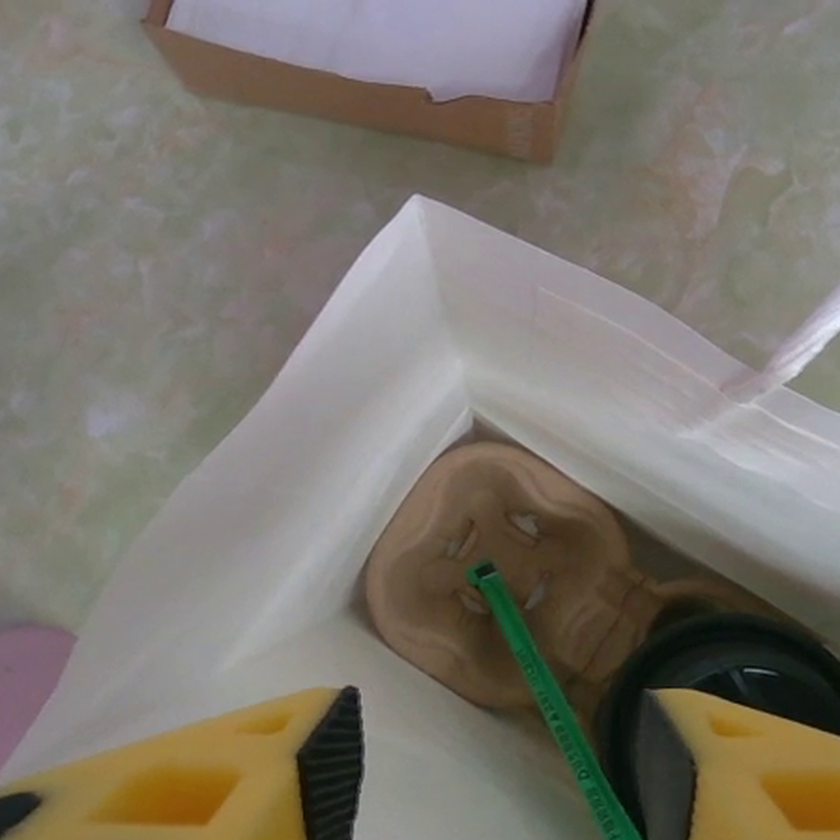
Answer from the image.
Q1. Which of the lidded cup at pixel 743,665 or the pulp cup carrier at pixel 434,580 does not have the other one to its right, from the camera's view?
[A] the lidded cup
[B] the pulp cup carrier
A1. A

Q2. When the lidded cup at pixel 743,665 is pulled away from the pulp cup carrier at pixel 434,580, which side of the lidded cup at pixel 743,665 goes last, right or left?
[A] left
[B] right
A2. A

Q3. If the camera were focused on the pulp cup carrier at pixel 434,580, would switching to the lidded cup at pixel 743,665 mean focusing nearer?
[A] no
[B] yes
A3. B

